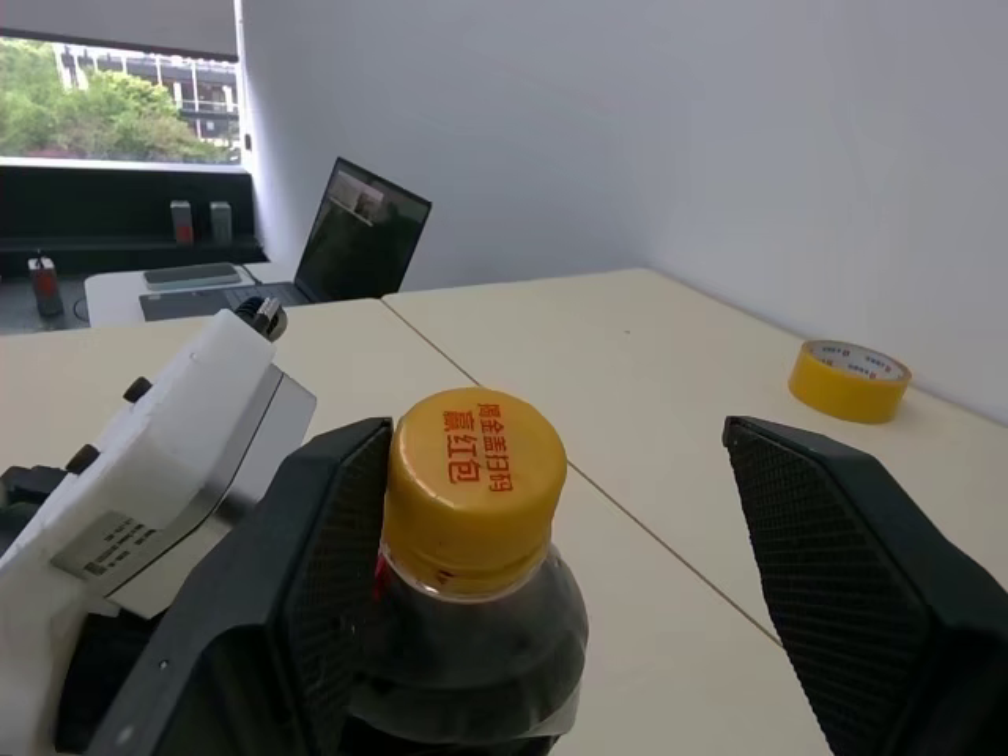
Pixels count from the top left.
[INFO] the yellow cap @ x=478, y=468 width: 2.4 cm
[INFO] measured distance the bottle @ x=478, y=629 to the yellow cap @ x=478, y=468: 2.6 cm
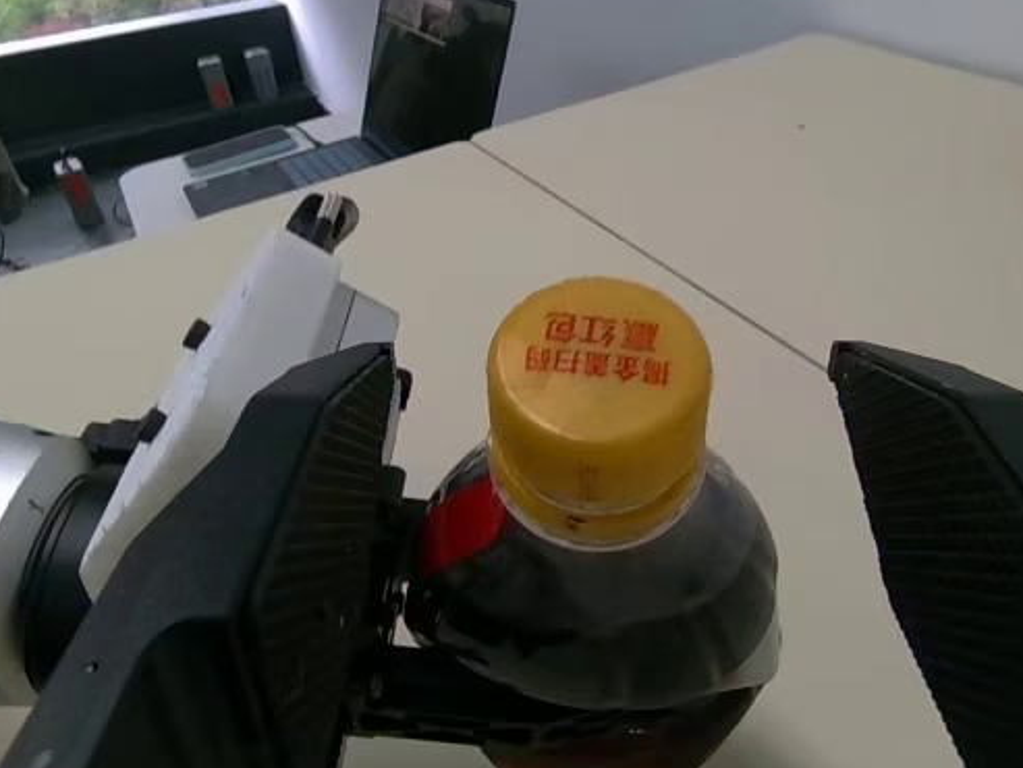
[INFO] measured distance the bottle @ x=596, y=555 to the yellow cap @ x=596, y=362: 2.8 cm
